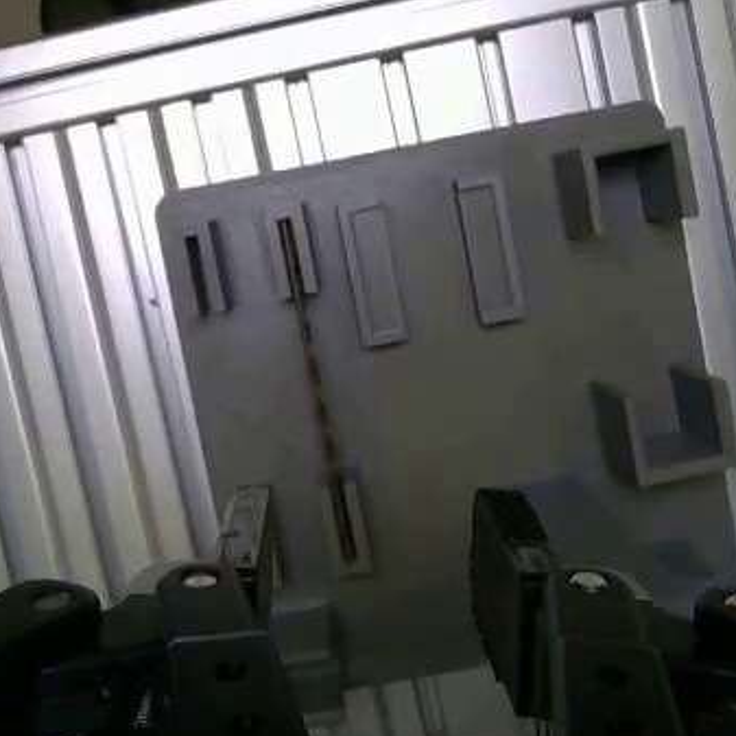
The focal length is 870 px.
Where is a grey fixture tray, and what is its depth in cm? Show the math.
Position in the image: (494, 280)
Opposite edges: (205, 452), (700, 355)
Size in the image = sqrt((700 - 205)**2 + (452 - 355)**2) = 504 px
Physical size ~ 20.3 cm
Distance from the camera = focal length * physical size / size in the image = 870 * 20.3 / 504 = 35.0 cm
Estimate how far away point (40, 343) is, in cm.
35.8
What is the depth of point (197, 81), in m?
0.350
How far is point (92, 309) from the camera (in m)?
0.357
